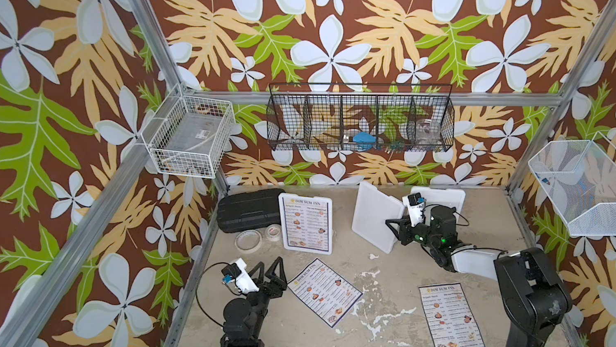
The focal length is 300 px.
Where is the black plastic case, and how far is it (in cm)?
(238, 212), 106.8 cm
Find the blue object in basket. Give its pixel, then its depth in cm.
(364, 140), 95.8 cm
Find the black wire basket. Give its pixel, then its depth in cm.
(308, 116), 98.5 cm
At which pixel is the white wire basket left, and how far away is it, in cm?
(188, 135), 86.3 cm
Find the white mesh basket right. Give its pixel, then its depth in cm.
(593, 189), 84.1 cm
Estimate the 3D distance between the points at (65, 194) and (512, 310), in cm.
85.8
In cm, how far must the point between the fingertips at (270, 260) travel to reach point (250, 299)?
12.8
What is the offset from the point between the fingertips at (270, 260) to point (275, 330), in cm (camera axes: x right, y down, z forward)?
-0.2, 21.7, 6.5
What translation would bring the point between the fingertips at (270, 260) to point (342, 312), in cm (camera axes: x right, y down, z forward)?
19.3, 16.8, 8.2
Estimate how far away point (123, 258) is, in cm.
71.9
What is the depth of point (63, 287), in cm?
52.8
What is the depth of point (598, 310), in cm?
82.1
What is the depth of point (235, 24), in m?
0.803
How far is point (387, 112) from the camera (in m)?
0.974
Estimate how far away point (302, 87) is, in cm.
93.9
